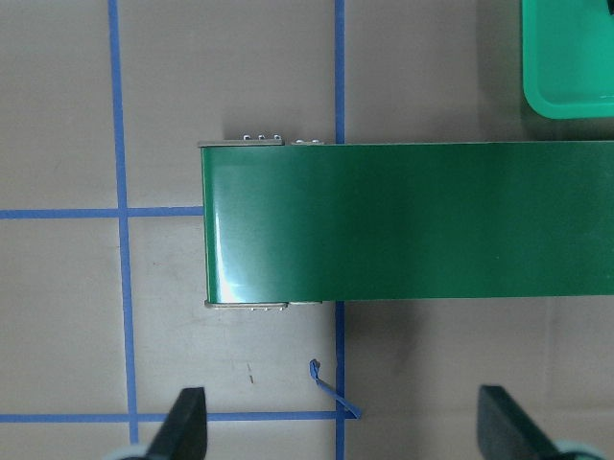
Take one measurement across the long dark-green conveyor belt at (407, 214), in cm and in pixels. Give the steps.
Actual size ≈ 14.5 cm
Opposite edges: (407, 145), (409, 298)
Size in the image = √((409 - 407)² + (298 - 145)²) = 153 px
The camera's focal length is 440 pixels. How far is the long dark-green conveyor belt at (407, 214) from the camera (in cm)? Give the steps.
Distance = focal length × actual size / size in the image = 440 × 14.5 / 153 = 41.7 cm
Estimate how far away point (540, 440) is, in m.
0.112
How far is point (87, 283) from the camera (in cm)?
49.7
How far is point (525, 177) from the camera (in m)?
0.417
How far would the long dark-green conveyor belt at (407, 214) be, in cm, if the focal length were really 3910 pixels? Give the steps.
Distance = focal length × actual size / size in the image = 3910 × 14.5 / 153 = 370.6 cm
